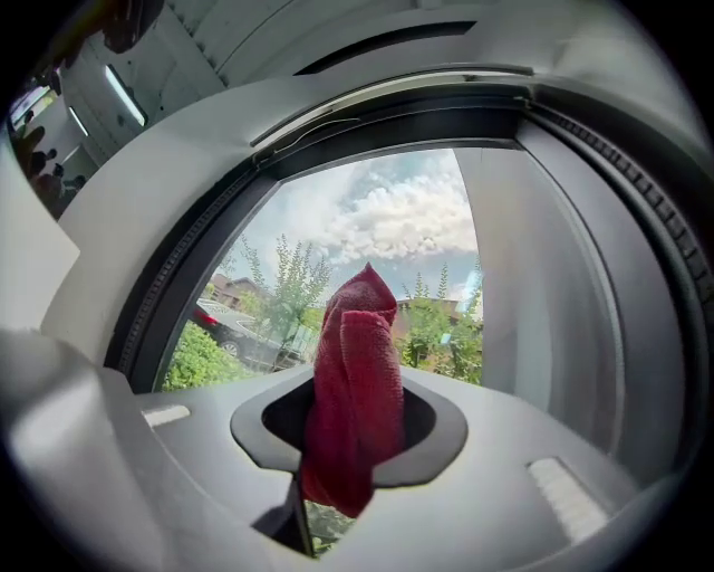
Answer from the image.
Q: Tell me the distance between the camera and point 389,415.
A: The depth is 56 millimetres.
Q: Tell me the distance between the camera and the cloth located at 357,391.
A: The depth is 62 millimetres.
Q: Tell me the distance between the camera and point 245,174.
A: The depth is 386 millimetres.
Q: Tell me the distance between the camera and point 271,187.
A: The depth is 463 millimetres.
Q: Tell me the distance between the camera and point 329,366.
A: The depth is 74 millimetres.
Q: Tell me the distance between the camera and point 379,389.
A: The depth is 60 millimetres.
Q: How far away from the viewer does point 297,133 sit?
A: Somewhere near 323 millimetres.
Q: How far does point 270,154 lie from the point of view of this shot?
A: Its depth is about 373 millimetres.
